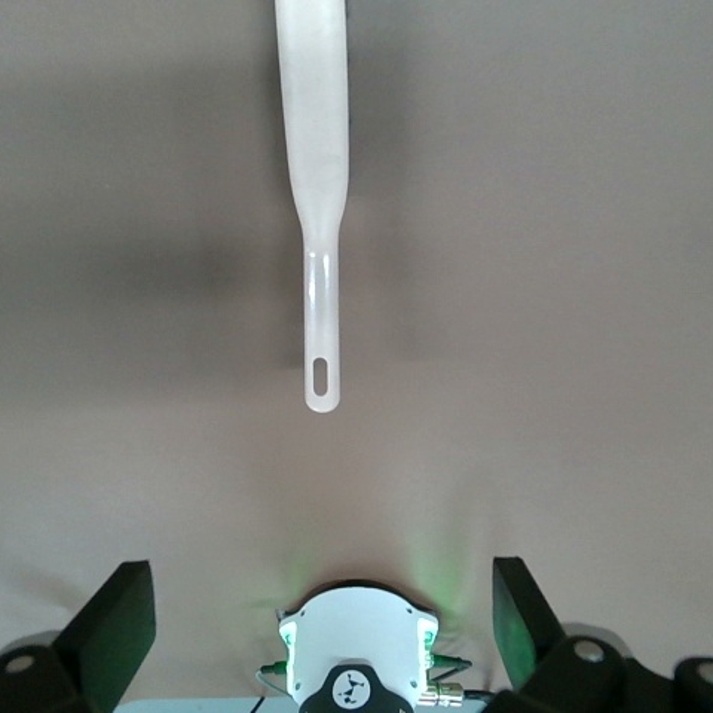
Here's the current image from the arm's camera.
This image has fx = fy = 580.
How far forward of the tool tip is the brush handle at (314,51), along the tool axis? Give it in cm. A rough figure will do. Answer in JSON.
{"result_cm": 18}

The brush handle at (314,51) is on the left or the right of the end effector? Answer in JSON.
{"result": "left"}

